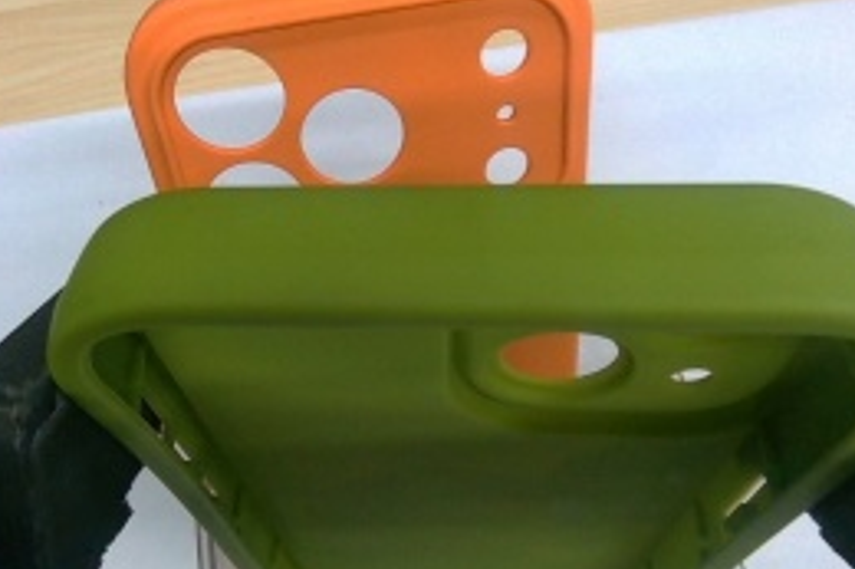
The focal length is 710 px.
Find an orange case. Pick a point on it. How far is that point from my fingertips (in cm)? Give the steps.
Where the fingertips would meet: at (449, 294), depth ≈ 11.2 cm
Orange case: at (369, 74), depth ≈ 11.0 cm
Forward = object depth - fingertip depth = 11.0 - 11.2 = -0.2 cm
Right of the fingertips ≈ -1.2 cm
Down from the fingertips ≈ -3.4 cm
Straight-line distance = √(forward² + right² + down²) = √((-0.2)² + (-1.2)² + (-3.4)²) = 3.6 cm
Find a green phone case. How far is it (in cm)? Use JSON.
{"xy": [504, 419], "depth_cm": 8.4}
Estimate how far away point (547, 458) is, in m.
0.09
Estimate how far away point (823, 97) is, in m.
0.25
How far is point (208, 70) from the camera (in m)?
0.30
